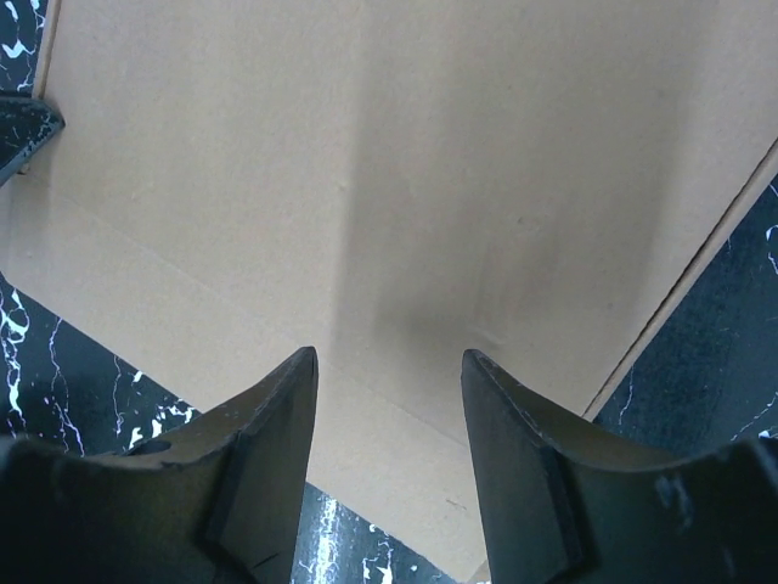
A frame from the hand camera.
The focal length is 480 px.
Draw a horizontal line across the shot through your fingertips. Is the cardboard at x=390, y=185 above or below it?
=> above
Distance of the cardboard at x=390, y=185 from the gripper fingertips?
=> around 0.084 metres
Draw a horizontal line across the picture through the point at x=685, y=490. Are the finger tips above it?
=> yes
